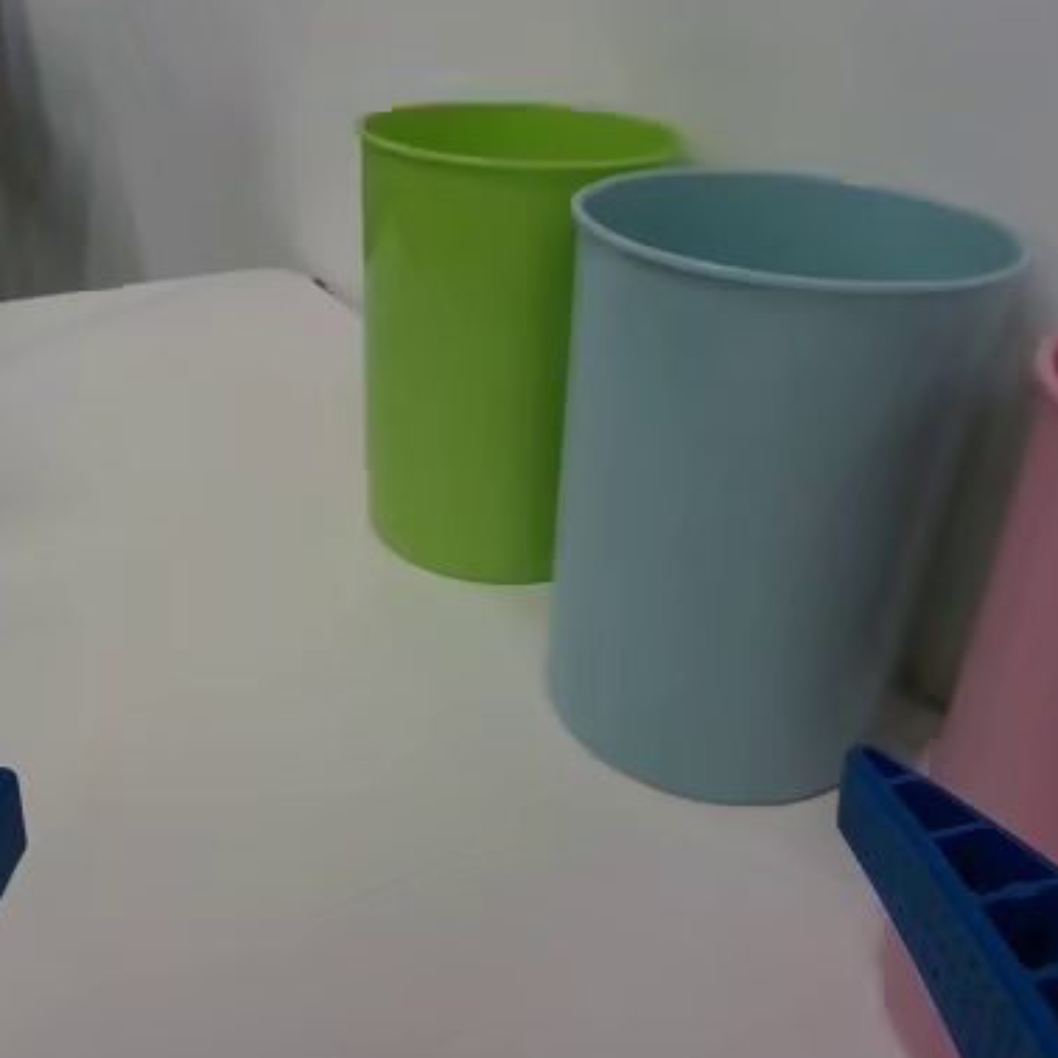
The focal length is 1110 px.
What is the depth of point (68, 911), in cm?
39.0
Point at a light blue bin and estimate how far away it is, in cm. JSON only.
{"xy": [759, 502], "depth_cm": 38.4}
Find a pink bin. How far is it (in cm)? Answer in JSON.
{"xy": [1025, 695], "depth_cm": 28.8}
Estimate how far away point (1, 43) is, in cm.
217.4
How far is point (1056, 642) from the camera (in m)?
0.28
